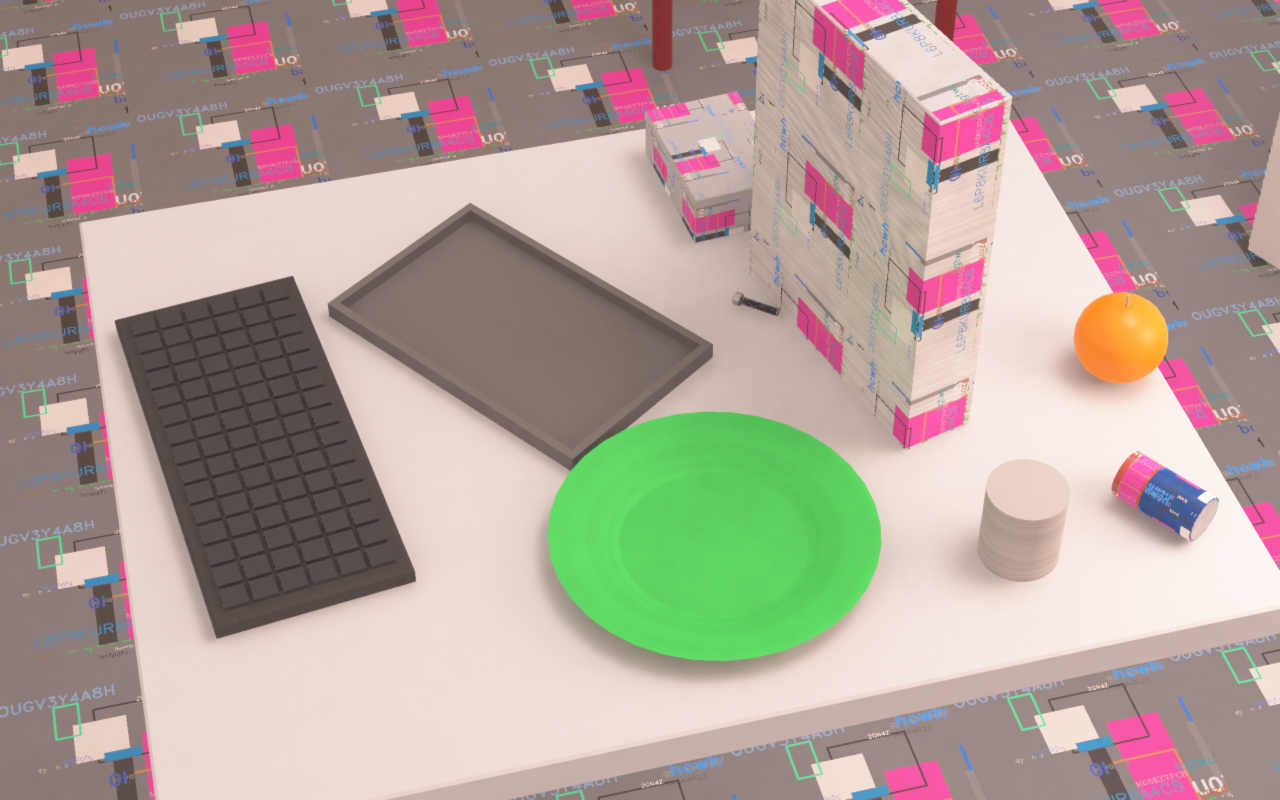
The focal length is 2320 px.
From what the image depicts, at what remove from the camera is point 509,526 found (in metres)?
1.51

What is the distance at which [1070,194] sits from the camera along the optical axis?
9.833 feet

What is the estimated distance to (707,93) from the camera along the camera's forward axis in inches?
124.13

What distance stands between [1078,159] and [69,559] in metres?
1.39

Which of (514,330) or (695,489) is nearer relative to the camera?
(695,489)

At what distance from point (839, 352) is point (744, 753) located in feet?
2.86

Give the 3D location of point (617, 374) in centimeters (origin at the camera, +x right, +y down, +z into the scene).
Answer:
(-1.6, -1.8, 161.0)

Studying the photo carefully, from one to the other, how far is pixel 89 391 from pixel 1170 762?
1.31 metres

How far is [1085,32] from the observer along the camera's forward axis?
324.5 cm

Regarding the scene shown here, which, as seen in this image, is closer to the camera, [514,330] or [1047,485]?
[1047,485]

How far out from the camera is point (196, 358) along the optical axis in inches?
63.34

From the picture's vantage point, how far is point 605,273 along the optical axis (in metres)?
1.69

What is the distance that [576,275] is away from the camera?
1.67 meters

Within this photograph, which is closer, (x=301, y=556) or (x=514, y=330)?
(x=301, y=556)

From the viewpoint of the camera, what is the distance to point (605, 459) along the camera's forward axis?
153.7 cm

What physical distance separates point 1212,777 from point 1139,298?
36.19 inches

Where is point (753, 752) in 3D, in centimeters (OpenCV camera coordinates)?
(11.6, 36.1, 237.5)
